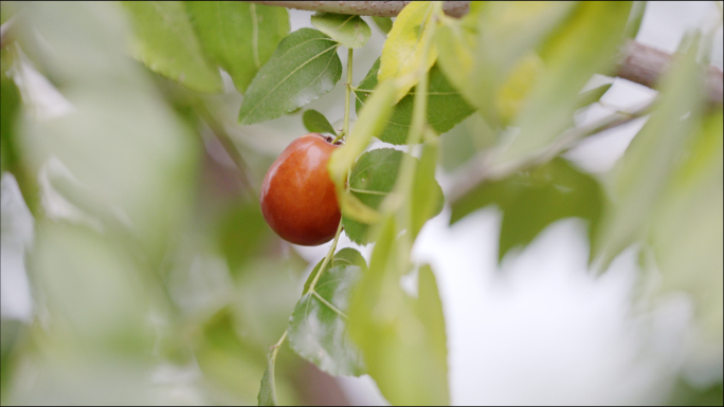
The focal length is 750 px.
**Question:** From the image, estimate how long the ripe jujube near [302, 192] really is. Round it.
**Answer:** 3 centimetres.

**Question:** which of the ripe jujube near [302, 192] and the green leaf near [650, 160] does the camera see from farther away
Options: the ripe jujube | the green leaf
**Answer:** the ripe jujube

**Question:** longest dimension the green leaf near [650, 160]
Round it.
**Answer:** 4 centimetres.

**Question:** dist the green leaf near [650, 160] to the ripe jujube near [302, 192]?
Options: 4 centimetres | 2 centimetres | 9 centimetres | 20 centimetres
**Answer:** 9 centimetres

